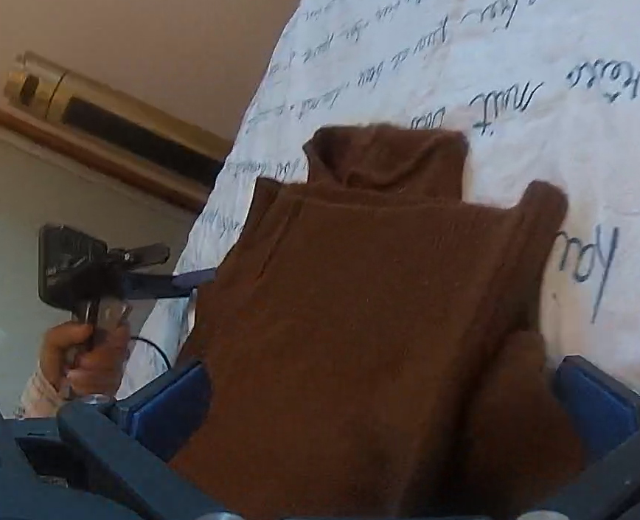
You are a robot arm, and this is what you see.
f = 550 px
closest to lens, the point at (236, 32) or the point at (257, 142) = the point at (257, 142)
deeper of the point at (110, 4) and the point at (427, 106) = the point at (110, 4)
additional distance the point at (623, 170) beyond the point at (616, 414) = 0.053 metres
